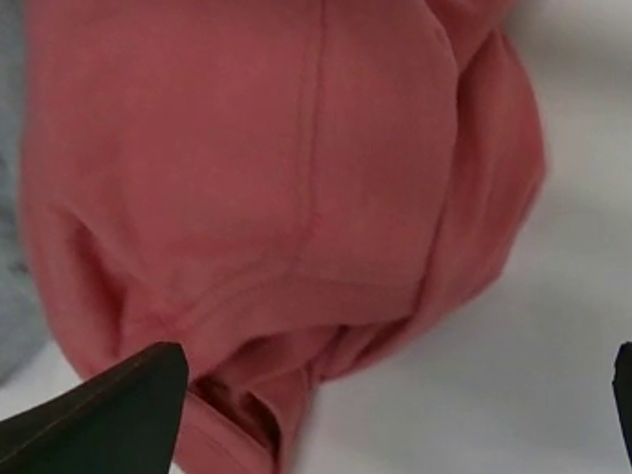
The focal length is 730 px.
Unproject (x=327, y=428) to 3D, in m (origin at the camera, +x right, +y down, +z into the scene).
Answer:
(0.005, 0.079, 0.297)

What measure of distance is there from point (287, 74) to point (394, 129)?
0.042 m

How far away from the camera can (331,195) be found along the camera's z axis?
0.240 metres

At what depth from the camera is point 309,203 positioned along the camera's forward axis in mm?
243

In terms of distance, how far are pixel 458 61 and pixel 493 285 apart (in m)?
0.085

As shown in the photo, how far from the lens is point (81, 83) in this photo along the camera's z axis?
266mm

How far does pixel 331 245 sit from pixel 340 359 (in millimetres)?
56

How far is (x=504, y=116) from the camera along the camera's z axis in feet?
0.770

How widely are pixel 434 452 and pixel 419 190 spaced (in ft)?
0.357

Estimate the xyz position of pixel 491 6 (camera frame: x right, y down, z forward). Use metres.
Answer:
(0.055, -0.073, 0.223)

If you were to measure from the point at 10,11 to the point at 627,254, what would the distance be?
30.4 cm

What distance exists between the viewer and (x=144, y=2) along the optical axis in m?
0.265

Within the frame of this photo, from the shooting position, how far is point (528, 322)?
0.837 ft

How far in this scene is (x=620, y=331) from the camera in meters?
0.239

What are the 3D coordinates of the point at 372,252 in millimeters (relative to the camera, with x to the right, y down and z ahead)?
(19, 5, 237)

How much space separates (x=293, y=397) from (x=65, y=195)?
109mm

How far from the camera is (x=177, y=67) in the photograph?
0.862 ft

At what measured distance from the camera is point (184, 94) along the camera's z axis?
0.857 ft

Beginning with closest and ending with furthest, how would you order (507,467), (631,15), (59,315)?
(631,15) → (507,467) → (59,315)

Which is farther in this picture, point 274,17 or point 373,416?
point 373,416

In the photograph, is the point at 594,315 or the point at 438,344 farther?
the point at 438,344

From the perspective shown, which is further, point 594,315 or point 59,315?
point 59,315

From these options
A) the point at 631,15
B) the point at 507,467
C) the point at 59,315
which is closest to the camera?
the point at 631,15
